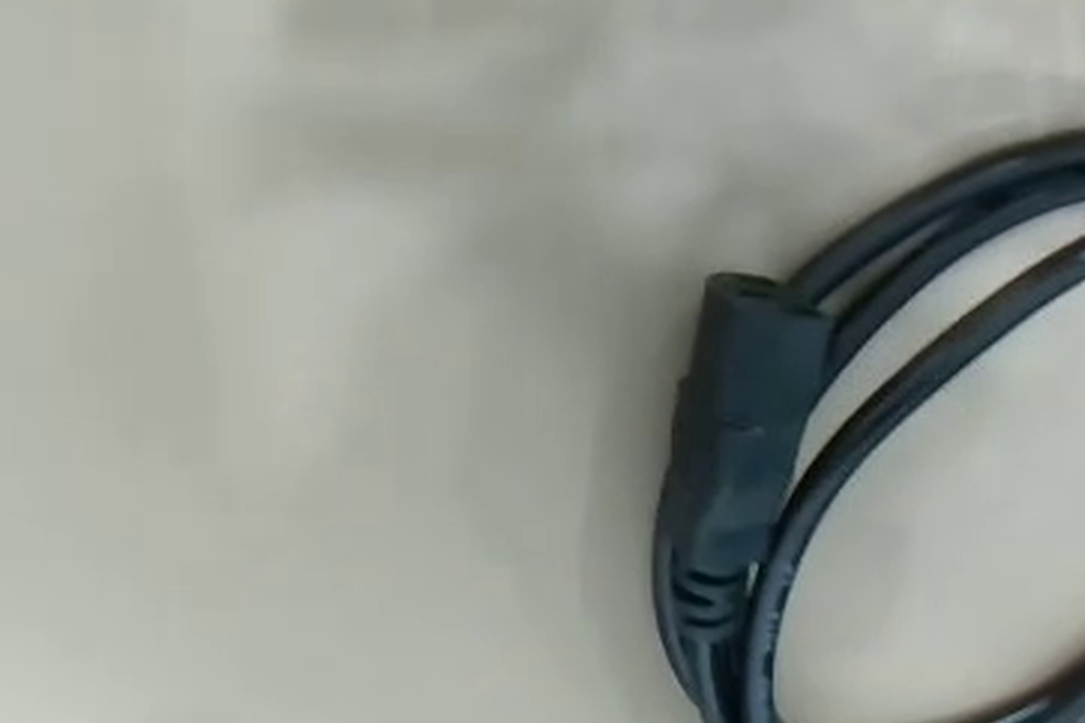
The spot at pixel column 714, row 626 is 18 mm above the tabletop.
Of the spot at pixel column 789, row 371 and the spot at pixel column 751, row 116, the spot at pixel column 751, row 116 is lower.
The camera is 171 mm above the tabletop.
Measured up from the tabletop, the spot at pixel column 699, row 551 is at 20 mm.
